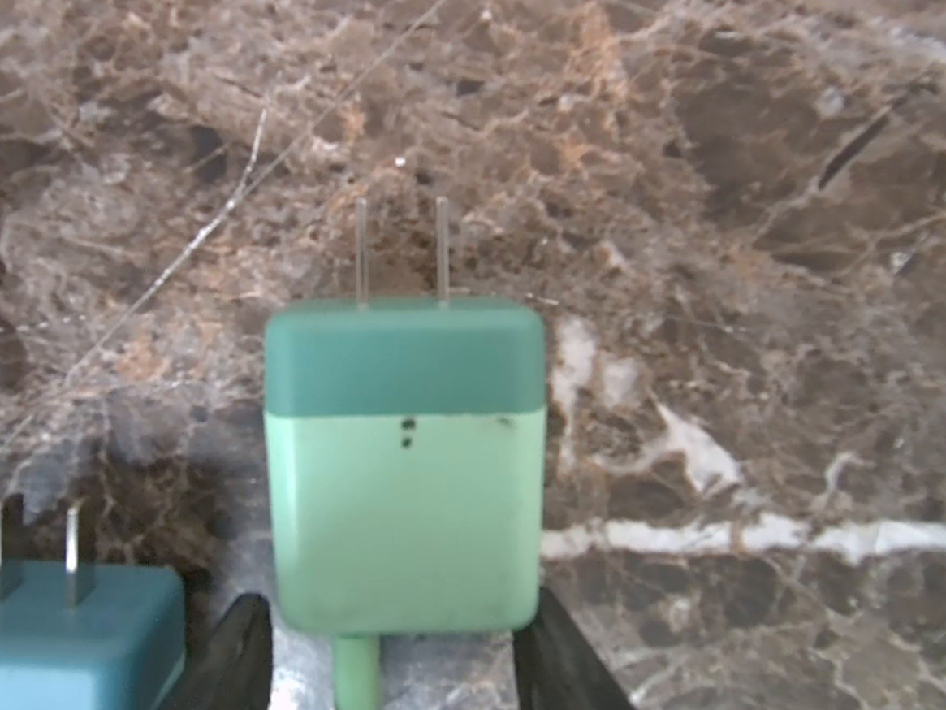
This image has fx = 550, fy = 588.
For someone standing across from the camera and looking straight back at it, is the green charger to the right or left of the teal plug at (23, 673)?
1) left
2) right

1

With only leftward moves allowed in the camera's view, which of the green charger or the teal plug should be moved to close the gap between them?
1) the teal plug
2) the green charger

2

